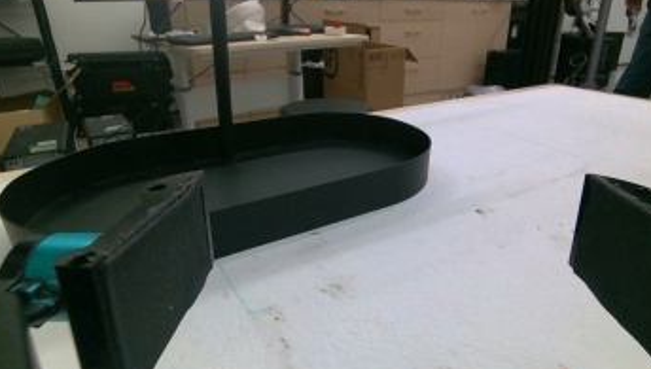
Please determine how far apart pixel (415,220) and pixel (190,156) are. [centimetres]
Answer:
20.3 cm
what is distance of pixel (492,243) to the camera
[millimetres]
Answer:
244 mm
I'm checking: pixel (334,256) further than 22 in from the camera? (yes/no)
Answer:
No
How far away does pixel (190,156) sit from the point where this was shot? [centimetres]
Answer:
36.1 cm
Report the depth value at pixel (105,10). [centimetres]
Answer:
251.4 cm
